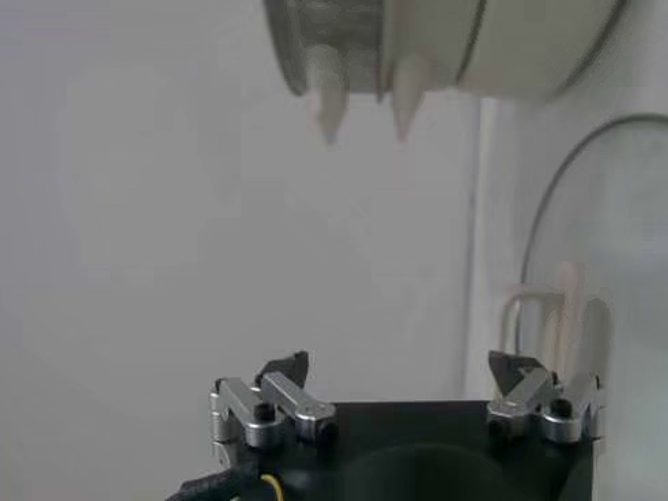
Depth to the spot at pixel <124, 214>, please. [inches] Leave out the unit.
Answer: 26.3
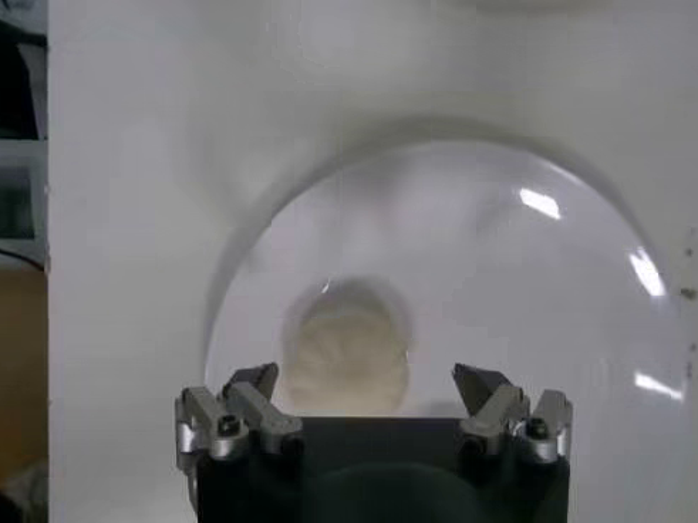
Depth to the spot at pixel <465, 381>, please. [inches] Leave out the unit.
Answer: 8.3
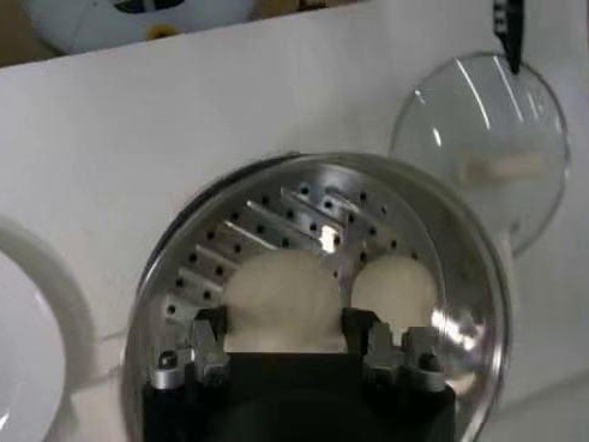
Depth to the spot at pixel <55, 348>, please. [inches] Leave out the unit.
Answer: 15.8
